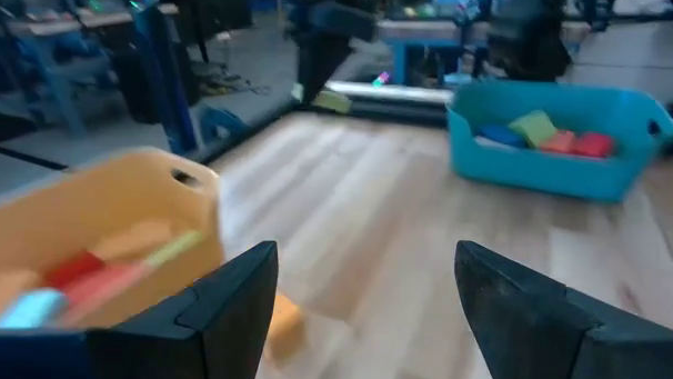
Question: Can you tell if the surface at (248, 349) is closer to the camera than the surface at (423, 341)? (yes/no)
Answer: Yes

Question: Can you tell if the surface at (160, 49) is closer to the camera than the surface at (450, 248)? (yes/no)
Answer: No

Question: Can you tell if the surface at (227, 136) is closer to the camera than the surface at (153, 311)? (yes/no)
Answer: No

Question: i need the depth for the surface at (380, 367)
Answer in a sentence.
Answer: In this image, the depth of the surface at (380, 367) is roughly 230 mm.

